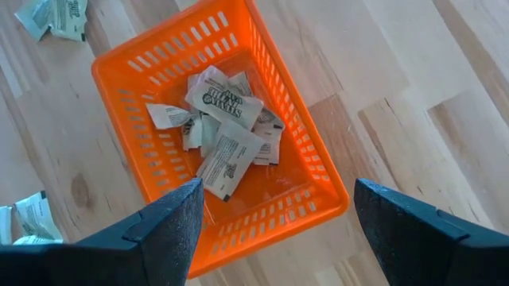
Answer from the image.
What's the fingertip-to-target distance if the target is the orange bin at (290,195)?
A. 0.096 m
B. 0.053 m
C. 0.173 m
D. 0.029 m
A
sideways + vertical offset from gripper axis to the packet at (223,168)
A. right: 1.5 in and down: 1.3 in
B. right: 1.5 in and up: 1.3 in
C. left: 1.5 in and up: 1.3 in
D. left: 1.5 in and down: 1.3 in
D
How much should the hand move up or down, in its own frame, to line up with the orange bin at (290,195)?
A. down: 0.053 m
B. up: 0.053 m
A
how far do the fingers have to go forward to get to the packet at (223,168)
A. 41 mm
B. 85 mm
B
